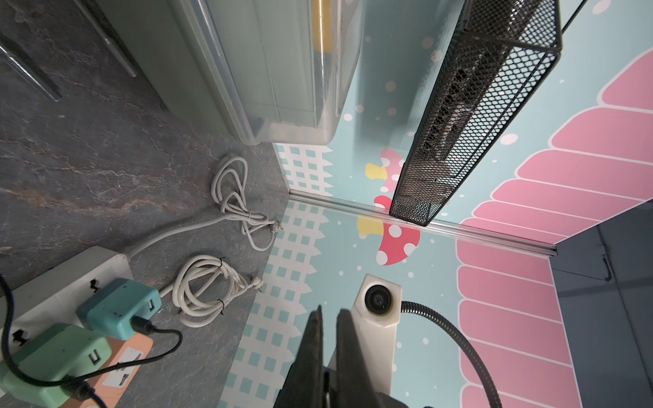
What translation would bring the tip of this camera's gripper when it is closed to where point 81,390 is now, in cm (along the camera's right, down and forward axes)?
(-17.0, 7.3, 6.1)

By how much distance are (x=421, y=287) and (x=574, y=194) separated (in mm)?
462

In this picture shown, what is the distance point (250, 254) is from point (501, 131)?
1.878 feet

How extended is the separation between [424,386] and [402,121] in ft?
2.181

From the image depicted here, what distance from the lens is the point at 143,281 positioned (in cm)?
29.6

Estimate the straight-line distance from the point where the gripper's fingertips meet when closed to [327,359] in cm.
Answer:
68.9

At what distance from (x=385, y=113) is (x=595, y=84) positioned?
1.128 ft

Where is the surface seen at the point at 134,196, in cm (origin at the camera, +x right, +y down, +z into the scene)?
(-22.6, -0.2, 26.4)

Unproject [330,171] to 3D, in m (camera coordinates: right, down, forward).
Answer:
(0.002, -0.083, 0.745)

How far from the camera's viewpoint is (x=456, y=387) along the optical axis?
62.3 centimetres

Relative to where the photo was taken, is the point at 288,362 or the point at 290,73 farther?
the point at 288,362

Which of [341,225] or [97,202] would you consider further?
[341,225]

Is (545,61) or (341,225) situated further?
(341,225)

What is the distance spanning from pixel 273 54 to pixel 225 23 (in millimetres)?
40

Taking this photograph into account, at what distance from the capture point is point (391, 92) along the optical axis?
1.534 ft

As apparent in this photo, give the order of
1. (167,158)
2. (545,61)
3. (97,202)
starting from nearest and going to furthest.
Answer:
(545,61), (97,202), (167,158)

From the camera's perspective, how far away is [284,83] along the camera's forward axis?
0.738 ft

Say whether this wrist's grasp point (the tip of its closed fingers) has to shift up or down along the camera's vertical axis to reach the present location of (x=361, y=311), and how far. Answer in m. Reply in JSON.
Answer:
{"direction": "down", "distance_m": 0.035}

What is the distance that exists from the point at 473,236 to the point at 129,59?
0.955 meters

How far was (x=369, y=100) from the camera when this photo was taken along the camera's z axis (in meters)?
0.498

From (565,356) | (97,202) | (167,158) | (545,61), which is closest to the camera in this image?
(545,61)

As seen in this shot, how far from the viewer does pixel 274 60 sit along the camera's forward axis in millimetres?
205

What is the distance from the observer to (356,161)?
676 millimetres

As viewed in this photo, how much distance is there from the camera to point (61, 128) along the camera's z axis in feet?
0.628

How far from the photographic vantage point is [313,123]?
0.252 metres

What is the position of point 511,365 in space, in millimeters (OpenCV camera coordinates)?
(515, 443, 644)

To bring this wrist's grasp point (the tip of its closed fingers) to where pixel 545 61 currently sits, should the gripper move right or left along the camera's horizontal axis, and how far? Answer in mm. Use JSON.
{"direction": "right", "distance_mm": 184}
